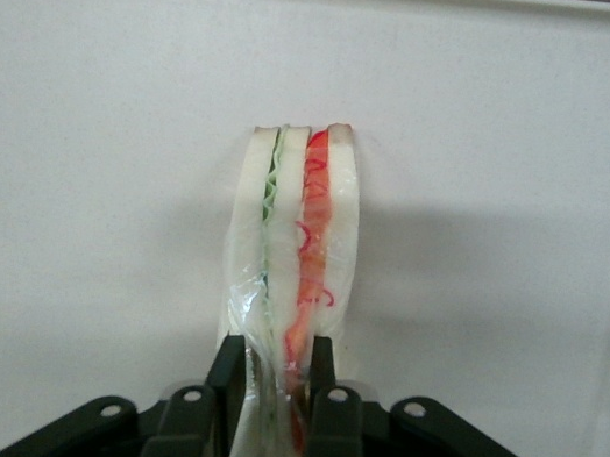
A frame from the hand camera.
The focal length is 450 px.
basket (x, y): Not in frame
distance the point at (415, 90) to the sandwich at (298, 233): 94 mm
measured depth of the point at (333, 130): 206 mm
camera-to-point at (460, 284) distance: 230 mm
